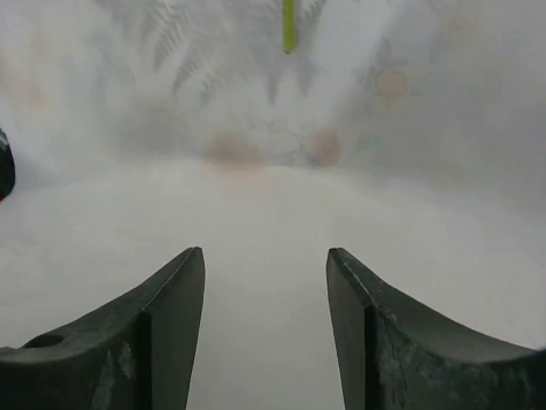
The surface at (x=364, y=325) is how far from the camera (cm)?
I'd say 9.2 centimetres.

What's the distance to the surface at (x=156, y=73) from the camera position (cm)?
Maybe 25.7 centimetres.

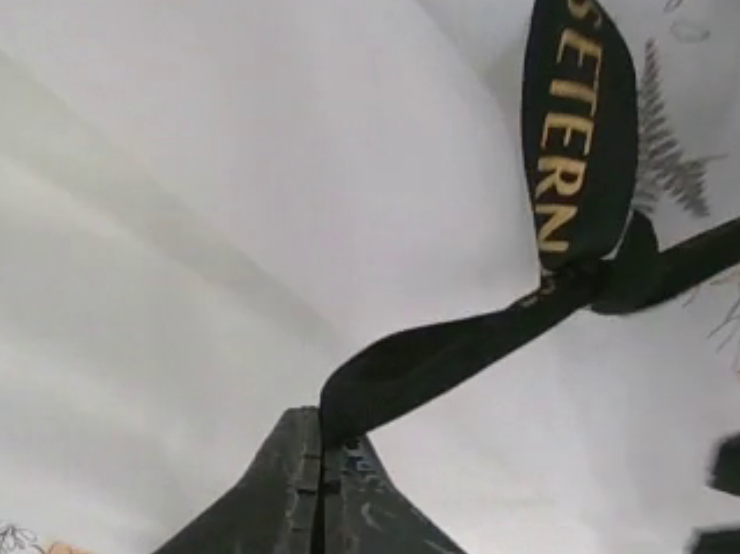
The surface at (x=1, y=112) is how far from the camera (cm)?
I'd say 22.7 centimetres.

What's the distance to the surface at (x=356, y=538) from the camera position (cm)?
Maybe 8.9 centimetres.

